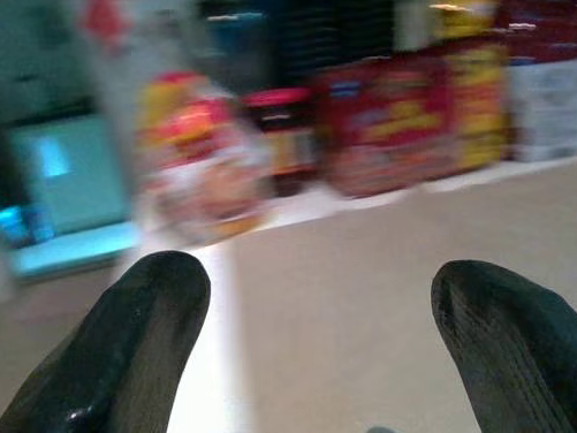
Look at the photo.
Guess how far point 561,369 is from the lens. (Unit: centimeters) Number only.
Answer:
6
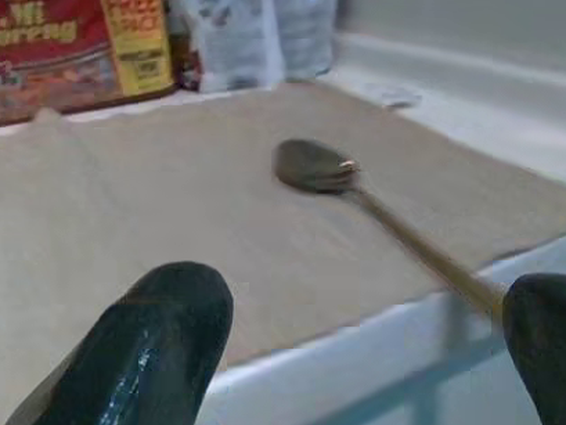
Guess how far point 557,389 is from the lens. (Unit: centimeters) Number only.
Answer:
8
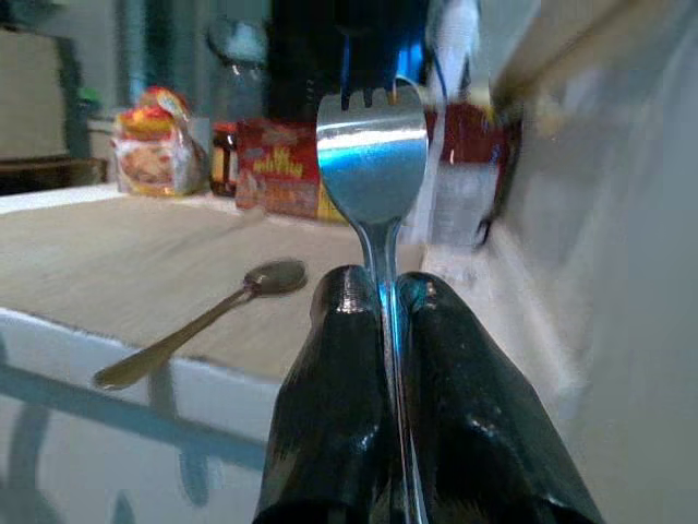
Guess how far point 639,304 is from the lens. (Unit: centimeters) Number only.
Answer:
15
